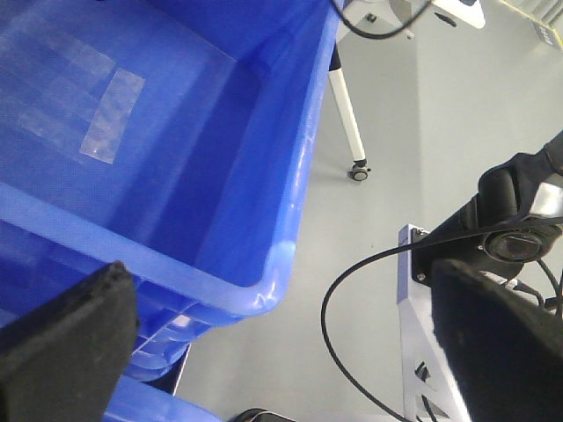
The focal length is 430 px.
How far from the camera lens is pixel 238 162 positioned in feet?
1.53

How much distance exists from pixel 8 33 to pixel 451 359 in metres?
0.47

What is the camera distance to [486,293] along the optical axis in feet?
0.30

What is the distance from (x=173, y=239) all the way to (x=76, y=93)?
0.17 metres

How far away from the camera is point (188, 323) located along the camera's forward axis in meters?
0.25

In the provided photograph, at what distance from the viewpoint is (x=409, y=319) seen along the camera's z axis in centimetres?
51.8

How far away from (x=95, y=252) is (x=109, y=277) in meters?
0.11

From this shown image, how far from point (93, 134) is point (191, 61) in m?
0.18

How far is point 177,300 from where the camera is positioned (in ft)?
0.70

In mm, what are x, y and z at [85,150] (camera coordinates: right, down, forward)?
(-178, -39, 396)

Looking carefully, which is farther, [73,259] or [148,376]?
[148,376]

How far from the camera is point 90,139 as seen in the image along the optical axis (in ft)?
1.32

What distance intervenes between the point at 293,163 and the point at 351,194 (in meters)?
0.79

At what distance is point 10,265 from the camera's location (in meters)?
0.19

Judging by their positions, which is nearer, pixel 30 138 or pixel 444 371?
pixel 30 138

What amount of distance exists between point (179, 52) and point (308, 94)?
25.3 cm

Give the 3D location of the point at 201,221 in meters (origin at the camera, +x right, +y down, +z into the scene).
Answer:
(-0.079, 0.027, 0.421)

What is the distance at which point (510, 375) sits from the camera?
8.4 cm

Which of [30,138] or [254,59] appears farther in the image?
[254,59]

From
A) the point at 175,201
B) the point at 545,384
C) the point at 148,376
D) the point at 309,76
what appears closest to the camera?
the point at 545,384

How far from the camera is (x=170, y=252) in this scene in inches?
15.30

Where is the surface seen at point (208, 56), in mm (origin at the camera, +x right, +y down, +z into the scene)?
(-94, -173, 552)

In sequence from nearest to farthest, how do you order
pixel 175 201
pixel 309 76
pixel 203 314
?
pixel 203 314 → pixel 309 76 → pixel 175 201
